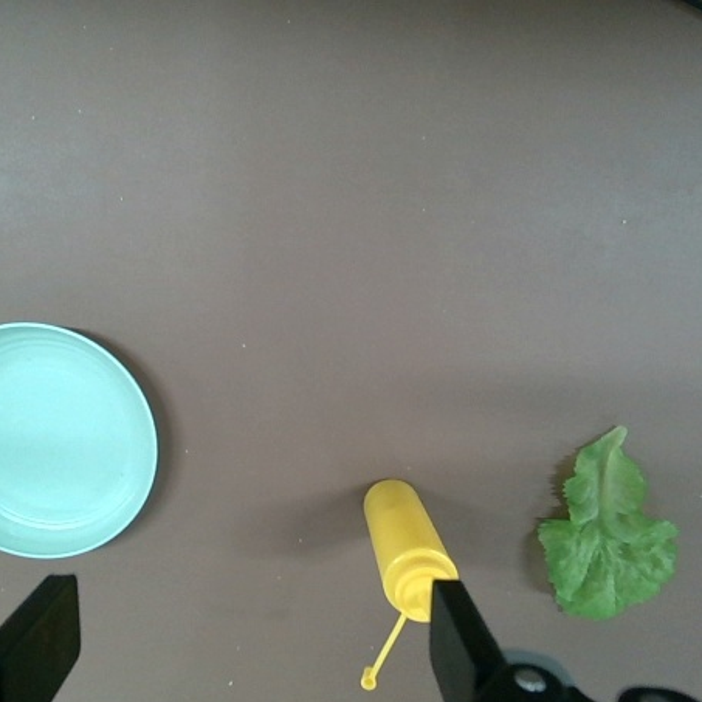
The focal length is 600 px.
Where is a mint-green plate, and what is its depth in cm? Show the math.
Pixel: (36, 442)
Opposite edges: (35, 324), (35, 557)
Size in pixels = 557 - 324 = 233 px
True size ≈ 19.7 cm
Depth = focal length × true size / size in pixels = 600 × 19.7 / 233 = 50.7 cm
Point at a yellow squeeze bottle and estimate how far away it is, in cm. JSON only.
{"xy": [411, 557], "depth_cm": 37.9}
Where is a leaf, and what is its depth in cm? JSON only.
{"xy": [608, 554], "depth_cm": 50.8}
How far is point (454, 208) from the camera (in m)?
0.47
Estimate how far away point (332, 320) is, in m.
0.49
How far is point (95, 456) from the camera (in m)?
0.51
